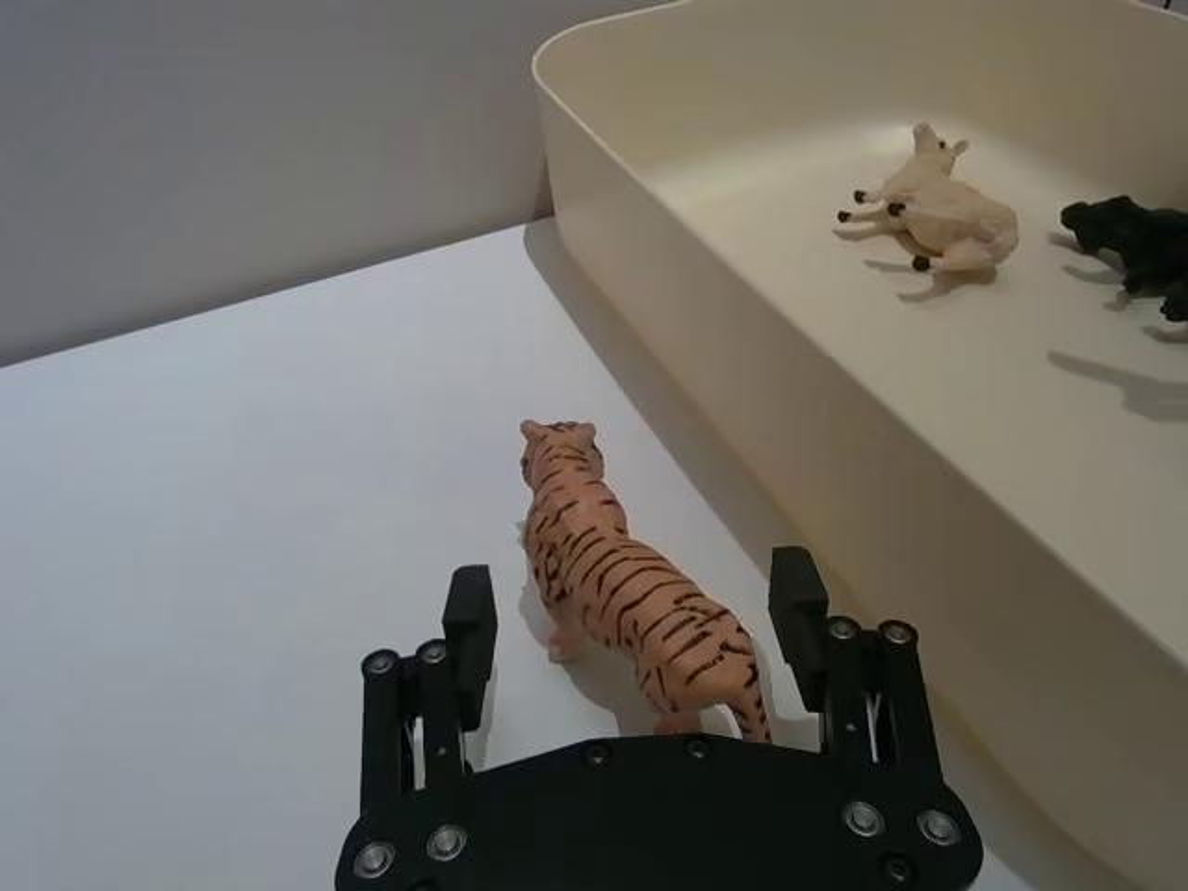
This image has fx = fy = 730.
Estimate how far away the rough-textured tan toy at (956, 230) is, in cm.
31.9
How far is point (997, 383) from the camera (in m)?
0.263
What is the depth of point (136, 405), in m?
0.264
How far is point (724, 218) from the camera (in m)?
0.338
